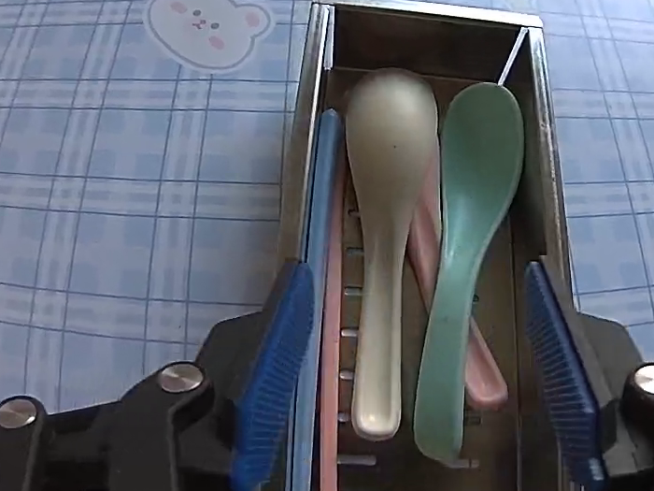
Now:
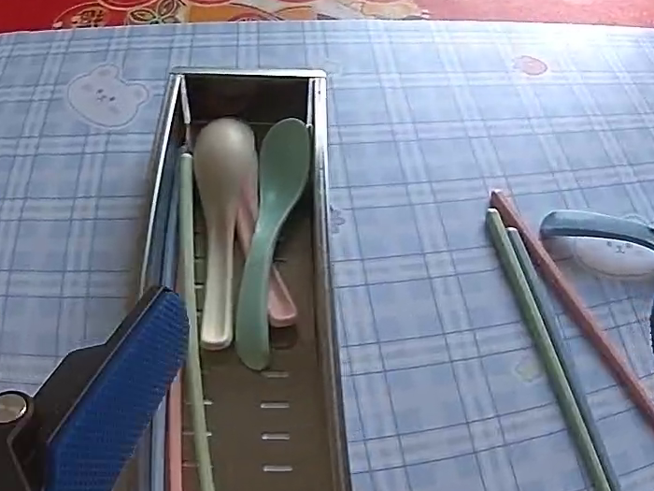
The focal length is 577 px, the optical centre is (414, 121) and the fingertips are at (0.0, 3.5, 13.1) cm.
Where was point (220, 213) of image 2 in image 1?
[385, 220]
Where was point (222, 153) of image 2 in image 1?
[389, 126]
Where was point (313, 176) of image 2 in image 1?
[535, 178]
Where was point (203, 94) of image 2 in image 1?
[360, 33]
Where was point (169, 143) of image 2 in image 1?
[318, 108]
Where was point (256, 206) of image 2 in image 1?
[440, 212]
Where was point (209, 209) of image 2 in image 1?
[369, 213]
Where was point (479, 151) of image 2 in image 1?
out of view
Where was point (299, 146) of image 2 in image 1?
[506, 127]
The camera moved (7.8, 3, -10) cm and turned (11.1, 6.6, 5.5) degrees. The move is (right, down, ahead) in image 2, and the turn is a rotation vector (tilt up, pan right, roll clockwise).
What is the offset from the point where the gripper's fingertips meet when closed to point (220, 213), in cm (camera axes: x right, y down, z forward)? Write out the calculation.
In image 1: (385, 220)
Lens distortion: small
Corrected for the turn = (385, 220) rotated by (-11.1, -6.6, -5.5) degrees = (330, 348)
Shift in y = 348 − 213 = 135 px
Pixels from centre = 348 − 121 = 227 px
Depth = (focal length × move down − pixels from centre × move ahead) / shift = (577 × 3 − 227 × (-10)) / 135 = (1731 − (-2270)) / 135 = 4001 / 135 = 29.6 cm
Right of the camera ≈ -10.5 cm
Down from the camera ≈ 5.0 cm
From the fingertips = (right, down, depth) − fingertips = (-10.5, 5.0, 29.6) − (0.0, 3.5, 13.1) = (-10.5, 1.5, 16.5) cm
Between the fingers? no
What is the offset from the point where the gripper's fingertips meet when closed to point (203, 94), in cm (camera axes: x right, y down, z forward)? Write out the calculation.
In image 1: (360, 33)
Lens distortion: too large to triangulate
Depth ≈ 33.9 cm
Right of the camera ≈ -13.1 cm
Down from the camera ≈ -1.6 cm
From the fingertips = (right, down, depth) − fingertips = (-13.1, -1.6, 33.9) − (0.0, 3.5, 13.1) = (-13.1, -5.1, 20.8) cm
Between the fingers? no
